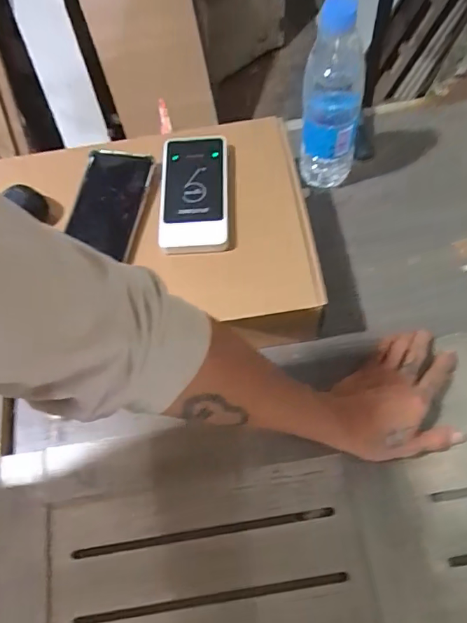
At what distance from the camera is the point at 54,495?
0.46 m

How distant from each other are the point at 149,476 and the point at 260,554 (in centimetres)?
13.5

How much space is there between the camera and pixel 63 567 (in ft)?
1.44

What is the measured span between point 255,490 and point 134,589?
14.7 cm

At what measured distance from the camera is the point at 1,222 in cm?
21.2

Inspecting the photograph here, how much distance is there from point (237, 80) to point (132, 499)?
5.525 ft

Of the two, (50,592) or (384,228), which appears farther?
(384,228)

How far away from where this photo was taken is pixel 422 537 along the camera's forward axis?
0.43m

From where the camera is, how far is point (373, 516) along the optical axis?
436mm

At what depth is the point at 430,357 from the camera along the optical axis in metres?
0.48

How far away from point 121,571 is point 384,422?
0.953 feet

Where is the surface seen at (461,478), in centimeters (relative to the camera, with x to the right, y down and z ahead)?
(22.6, 16.5, 44.5)

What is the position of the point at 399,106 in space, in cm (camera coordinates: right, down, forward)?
(23.8, -29.1, 69.3)

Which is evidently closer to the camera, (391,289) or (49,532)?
(49,532)

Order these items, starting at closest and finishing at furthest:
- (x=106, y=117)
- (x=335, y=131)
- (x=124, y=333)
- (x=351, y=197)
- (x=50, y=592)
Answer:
(x=124, y=333)
(x=50, y=592)
(x=335, y=131)
(x=351, y=197)
(x=106, y=117)

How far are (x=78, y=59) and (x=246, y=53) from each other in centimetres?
92.7

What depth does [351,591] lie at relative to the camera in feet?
1.35

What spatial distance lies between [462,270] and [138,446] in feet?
1.38

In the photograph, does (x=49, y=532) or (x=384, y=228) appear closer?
(x=49, y=532)

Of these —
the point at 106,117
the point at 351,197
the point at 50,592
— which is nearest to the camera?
the point at 50,592

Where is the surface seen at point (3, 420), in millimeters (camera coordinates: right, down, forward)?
(-252, 120, 509)

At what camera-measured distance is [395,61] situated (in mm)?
1705

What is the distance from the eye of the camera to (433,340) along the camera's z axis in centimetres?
50.7
